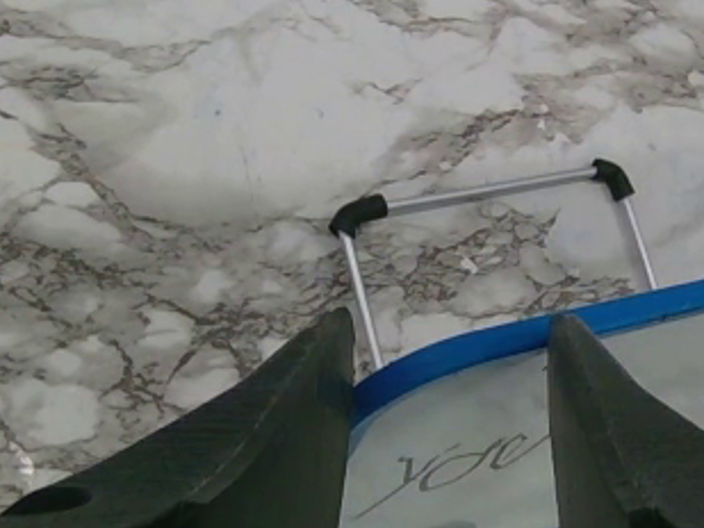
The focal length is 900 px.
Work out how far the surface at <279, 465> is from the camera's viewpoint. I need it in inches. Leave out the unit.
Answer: 3.9
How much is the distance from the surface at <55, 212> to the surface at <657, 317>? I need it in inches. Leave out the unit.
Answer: 9.9
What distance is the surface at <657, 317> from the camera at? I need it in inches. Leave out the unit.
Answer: 6.3
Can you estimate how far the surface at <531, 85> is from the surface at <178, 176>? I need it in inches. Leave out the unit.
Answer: 7.0
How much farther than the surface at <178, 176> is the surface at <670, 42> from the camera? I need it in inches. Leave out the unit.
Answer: 4.1
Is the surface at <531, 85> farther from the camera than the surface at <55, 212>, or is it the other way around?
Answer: surface at <531, 85>
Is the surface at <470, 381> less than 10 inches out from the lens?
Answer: Yes
